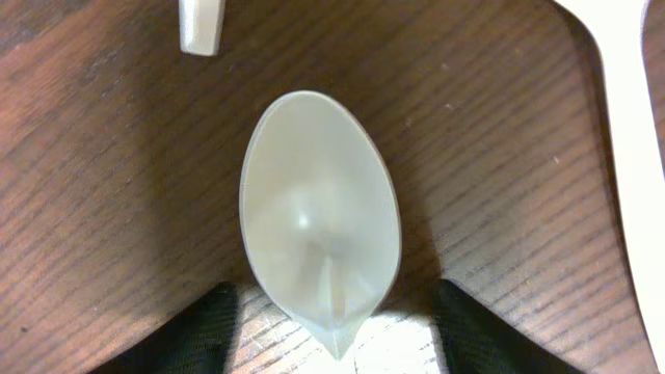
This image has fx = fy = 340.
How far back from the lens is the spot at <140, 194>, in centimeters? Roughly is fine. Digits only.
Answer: 9
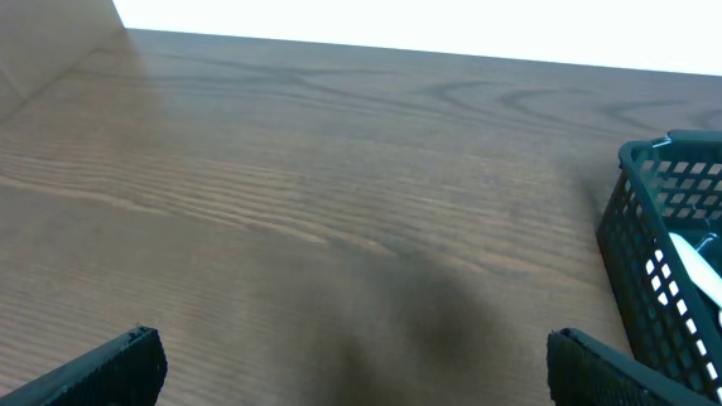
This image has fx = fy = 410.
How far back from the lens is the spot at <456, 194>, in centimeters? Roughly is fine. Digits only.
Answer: 39
